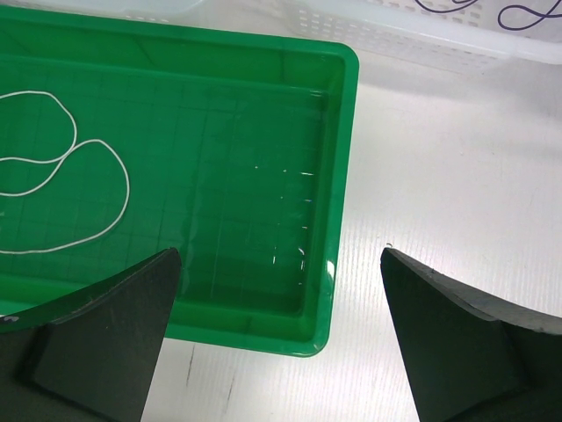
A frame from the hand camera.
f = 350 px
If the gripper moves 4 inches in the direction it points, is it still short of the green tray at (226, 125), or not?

Yes.

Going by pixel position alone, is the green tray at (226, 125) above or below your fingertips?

Above.

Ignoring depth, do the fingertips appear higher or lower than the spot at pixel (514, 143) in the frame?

Lower.

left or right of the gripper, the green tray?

left

